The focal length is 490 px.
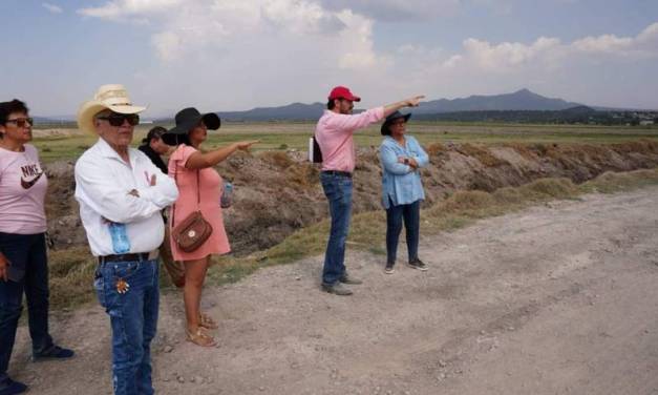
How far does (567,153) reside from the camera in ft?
99.6

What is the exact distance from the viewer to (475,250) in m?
7.45

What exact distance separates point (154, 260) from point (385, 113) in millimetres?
2746

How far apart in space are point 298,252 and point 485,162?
66.9 ft

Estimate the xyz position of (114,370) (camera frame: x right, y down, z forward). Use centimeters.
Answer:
(-126, 102, 291)

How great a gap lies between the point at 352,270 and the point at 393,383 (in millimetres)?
2764

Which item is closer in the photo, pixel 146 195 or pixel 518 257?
pixel 146 195

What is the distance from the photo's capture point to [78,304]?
515 cm

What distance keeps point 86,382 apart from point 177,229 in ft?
4.28

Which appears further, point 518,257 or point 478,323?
point 518,257

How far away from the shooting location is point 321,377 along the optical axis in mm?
3793

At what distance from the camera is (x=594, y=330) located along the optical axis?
15.2ft

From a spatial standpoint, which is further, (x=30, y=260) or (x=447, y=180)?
(x=447, y=180)

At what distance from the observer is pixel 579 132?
64062mm

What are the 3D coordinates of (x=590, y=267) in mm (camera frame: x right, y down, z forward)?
(3511, 938, 6609)

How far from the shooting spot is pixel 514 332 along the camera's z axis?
15.1ft

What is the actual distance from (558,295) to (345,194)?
2.67 m

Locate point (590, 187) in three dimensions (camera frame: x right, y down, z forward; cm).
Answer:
(743, -28, 1398)

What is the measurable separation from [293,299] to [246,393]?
1.85 m

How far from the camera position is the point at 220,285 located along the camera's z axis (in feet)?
19.0

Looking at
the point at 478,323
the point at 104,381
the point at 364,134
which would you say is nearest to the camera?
the point at 104,381

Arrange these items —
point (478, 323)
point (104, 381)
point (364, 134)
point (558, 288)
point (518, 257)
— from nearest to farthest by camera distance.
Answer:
point (104, 381)
point (478, 323)
point (558, 288)
point (518, 257)
point (364, 134)

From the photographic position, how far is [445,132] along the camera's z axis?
195ft
